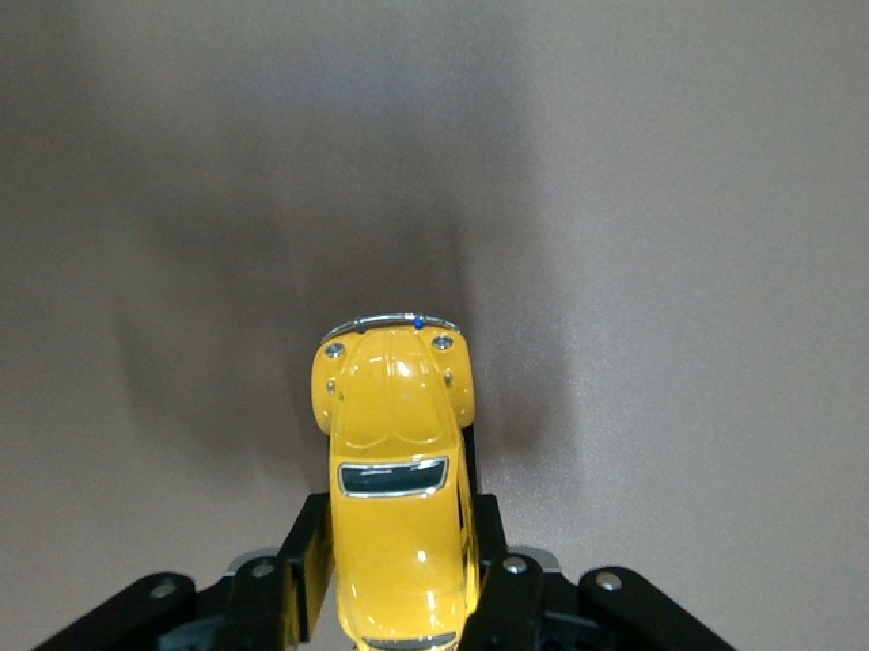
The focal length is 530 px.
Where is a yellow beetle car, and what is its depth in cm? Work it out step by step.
Position in the image: (395, 468)
Endpoints: (331, 484), (470, 480)
Apparent span = sqrt((470 - 331)**2 + (484 - 480)**2) = 139 px
Physical span ~ 3.5 cm
Depth = focal length * physical span / apparent span = 530 * 3.5 / 139 = 13.3 cm
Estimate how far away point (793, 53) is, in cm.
15.1
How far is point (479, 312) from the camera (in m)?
0.160
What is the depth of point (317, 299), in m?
0.160
